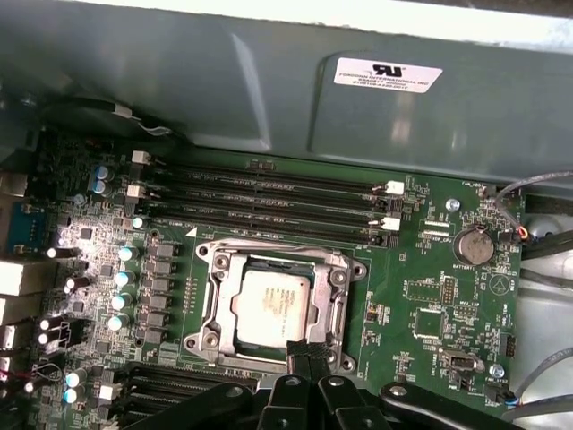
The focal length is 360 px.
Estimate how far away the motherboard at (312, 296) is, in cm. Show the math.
True size ≈ 28.0 cm
Endpoints: (55, 282), (515, 308)
Size in pixels = √((515 - 55)² + (308 - 282)²) = 461 px
Depth = focal length · true size / size in pixels = 360 · 28.0 / 461 = 21.9 cm
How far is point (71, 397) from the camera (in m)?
0.20
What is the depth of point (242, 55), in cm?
10.9
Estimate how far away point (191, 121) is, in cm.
18.5
